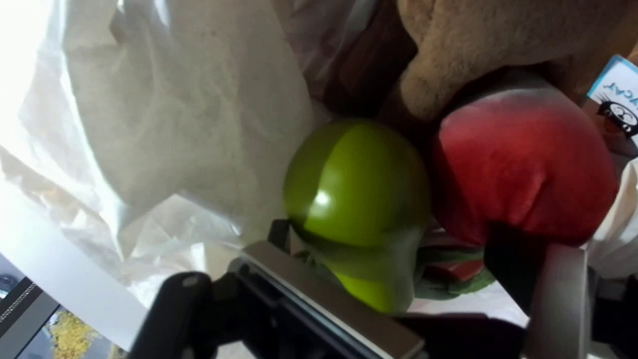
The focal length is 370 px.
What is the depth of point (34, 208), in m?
0.265
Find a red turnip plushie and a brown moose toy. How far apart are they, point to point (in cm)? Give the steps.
Red turnip plushie: at (528, 159), depth ≈ 12.6 cm
Brown moose toy: at (478, 44), depth ≈ 12.4 cm
Offset across the image ≈ 4.3 cm
Depth offset = 12.6 - 12.4 = 0.2 cm
Straight-line distance = sqrt(offset across the image^2 + depth offset^2) = sqrt(4.3^2 + 0.2^2) = 4.3 cm
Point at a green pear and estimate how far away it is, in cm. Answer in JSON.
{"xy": [356, 184], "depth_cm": 13.0}
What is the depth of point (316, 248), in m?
0.145
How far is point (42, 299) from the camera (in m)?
0.837
